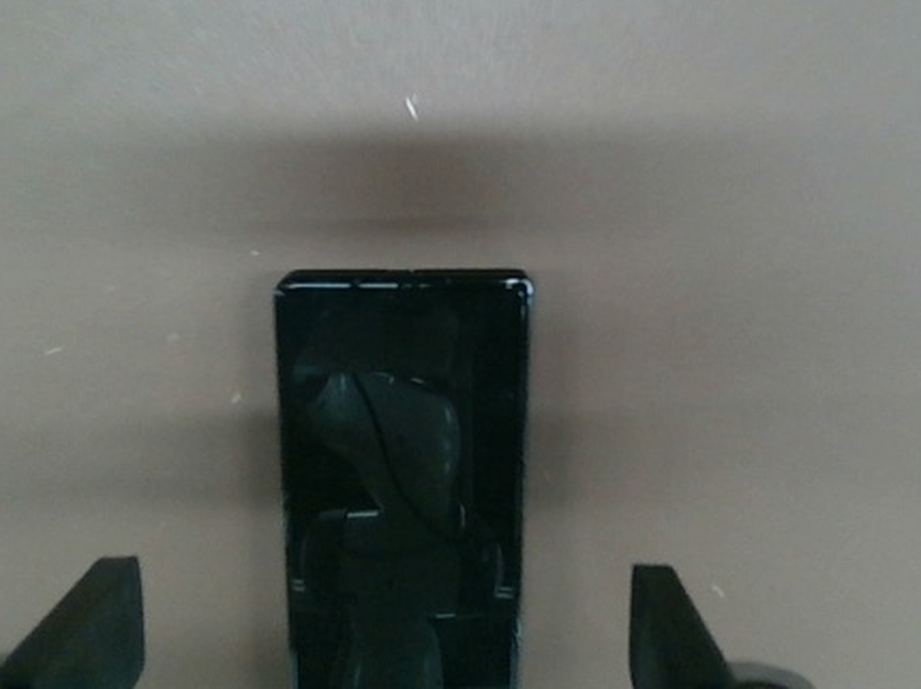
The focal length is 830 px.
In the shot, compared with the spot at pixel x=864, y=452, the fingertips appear lower.
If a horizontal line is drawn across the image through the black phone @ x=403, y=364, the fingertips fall below it.
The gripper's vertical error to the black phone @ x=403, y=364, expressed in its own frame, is 0.029 m up.
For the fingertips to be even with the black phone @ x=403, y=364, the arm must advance 0.069 m.
